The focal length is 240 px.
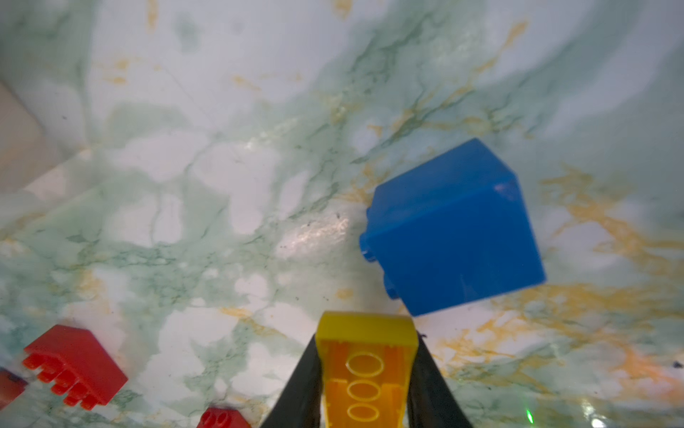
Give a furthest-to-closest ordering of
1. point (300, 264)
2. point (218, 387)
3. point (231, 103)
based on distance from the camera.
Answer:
point (218, 387), point (300, 264), point (231, 103)

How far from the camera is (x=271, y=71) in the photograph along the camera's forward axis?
0.257 feet

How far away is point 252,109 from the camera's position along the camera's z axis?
0.278 feet

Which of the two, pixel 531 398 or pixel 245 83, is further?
pixel 531 398

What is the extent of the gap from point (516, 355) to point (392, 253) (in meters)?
0.107

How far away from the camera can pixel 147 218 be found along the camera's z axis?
0.385 ft

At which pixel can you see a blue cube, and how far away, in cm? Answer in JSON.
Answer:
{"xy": [451, 225], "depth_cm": 5.8}

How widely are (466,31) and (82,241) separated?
0.206 meters

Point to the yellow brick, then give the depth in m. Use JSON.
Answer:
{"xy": [364, 373], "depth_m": 0.077}

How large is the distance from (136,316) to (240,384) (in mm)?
85

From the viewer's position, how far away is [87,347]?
179 millimetres

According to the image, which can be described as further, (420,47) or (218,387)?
(218,387)

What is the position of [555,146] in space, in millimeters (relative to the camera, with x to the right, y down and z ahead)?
(61, -18, 75)

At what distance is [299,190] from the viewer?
97 millimetres

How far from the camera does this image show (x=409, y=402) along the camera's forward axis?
8.0cm

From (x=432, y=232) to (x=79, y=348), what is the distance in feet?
0.876

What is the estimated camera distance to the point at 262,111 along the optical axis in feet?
0.278

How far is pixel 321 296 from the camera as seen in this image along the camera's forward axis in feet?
0.404

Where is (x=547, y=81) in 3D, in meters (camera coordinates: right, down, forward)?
(0.053, -0.034, 0.068)
